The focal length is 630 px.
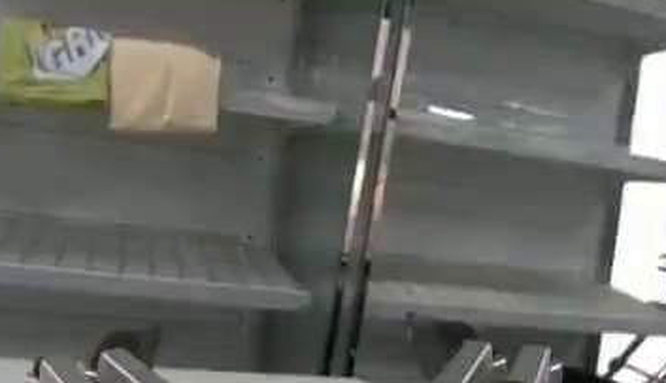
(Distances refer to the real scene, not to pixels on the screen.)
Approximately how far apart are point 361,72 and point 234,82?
465mm

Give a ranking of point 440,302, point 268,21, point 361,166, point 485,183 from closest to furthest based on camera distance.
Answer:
point 361,166 → point 440,302 → point 268,21 → point 485,183

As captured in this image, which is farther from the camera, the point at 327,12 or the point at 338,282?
the point at 327,12

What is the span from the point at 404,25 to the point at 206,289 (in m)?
0.59

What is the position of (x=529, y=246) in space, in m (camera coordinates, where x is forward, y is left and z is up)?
(1.810, -0.545, -0.154)

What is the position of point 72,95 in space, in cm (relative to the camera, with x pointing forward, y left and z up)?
(102.3, 44.2, 16.3)

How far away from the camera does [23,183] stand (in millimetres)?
1380

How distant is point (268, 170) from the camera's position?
1.54m

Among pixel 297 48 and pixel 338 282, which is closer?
pixel 338 282

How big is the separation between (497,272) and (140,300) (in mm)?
936

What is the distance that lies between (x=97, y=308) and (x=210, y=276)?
41.2 cm

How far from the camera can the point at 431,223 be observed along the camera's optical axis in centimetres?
170.8

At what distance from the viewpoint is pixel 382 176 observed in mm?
1124

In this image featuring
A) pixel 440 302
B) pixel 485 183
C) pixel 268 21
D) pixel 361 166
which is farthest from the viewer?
pixel 485 183

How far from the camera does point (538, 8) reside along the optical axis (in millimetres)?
1416

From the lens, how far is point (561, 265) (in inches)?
72.81

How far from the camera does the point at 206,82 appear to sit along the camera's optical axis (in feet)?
3.65

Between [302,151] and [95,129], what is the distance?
485 millimetres

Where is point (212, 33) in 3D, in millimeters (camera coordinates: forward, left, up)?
(1491, 293, 381)

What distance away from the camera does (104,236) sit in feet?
4.37

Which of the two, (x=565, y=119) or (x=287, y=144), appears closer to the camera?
(x=287, y=144)

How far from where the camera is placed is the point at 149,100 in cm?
107.4

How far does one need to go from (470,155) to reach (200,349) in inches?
34.25
